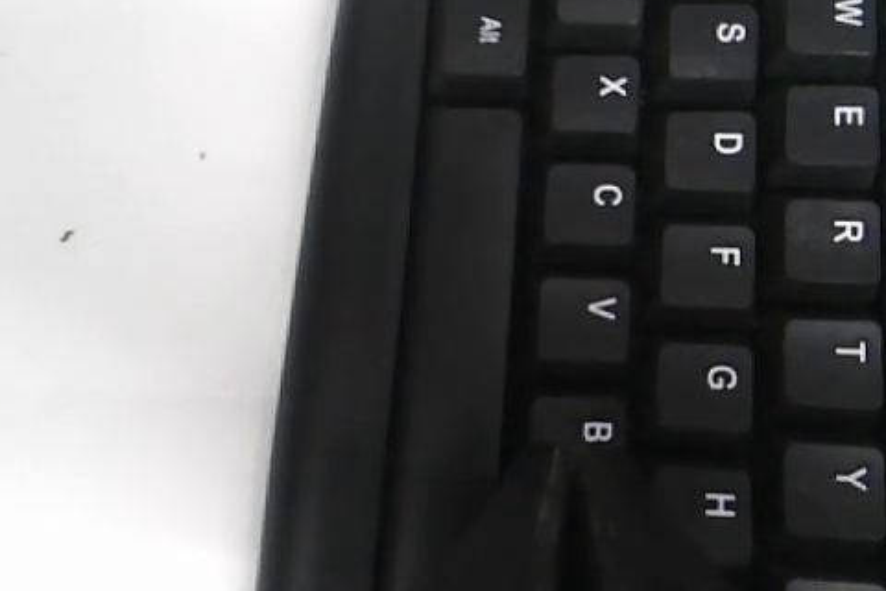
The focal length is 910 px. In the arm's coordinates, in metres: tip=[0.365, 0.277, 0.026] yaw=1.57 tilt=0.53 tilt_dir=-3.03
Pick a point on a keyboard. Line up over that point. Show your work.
Keyboard: at (748, 192)
Spot straight below the gripper: (574, 547)
Gap right in the image ~ 0.027 m
Gap up in the image ~ 0.056 m
Image right, in the arm's axes = (cos(yaw), sin(yaw)) = (cos(1.57), sin(1.57)) = (0.001, 1.000)
Image up, in the arm's axes = (-sin(yaw), cos(yaw)) = (-1.000, 0.001)
Move = gap right * image right + gap up * image up = 0.027 * (0.001, 1.000) + 0.056 * (-1.000, 0.001) = (-0.056, 0.027) m
Goal = tip + move = (0.365, 0.277) + (-0.056, 0.027) = (0.309, 0.304) m
Distance to move = sqrt((-0.056)**2 + 0.027**2) = 0.062 m
Lined up already (within 0.02 m)? 0.062 >= 0.02, so no
